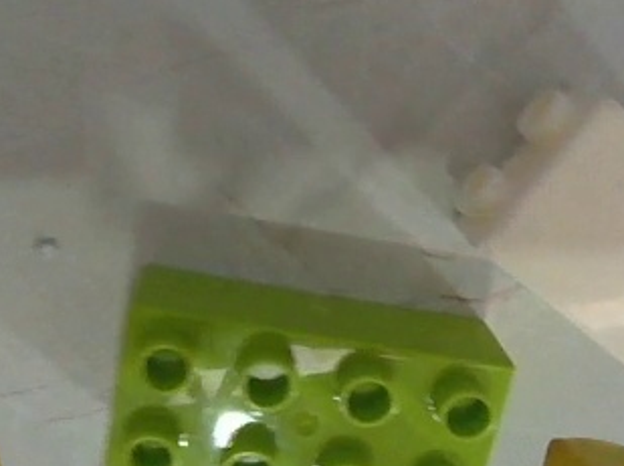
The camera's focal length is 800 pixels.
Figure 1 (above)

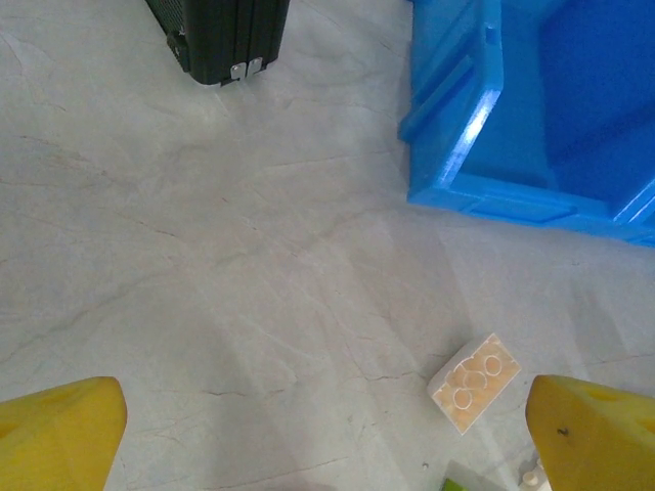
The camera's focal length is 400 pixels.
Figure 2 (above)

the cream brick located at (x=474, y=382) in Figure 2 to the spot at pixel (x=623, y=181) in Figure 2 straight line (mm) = 171
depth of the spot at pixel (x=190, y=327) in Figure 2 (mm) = 248
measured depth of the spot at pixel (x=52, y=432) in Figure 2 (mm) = 70
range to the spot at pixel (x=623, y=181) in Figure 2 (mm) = 271
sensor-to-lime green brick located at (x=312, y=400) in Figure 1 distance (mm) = 131
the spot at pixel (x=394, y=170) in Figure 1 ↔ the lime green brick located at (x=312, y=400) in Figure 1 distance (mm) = 42
